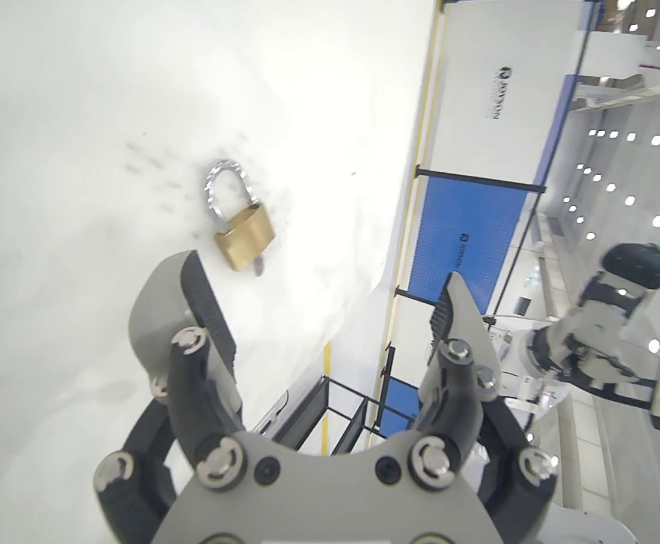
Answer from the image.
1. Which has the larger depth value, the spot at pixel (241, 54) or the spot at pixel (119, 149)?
spot at pixel (241, 54)
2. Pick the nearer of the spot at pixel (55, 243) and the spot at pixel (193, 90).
spot at pixel (55, 243)
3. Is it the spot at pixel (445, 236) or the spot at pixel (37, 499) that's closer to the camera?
spot at pixel (37, 499)
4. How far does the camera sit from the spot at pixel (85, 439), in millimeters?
168
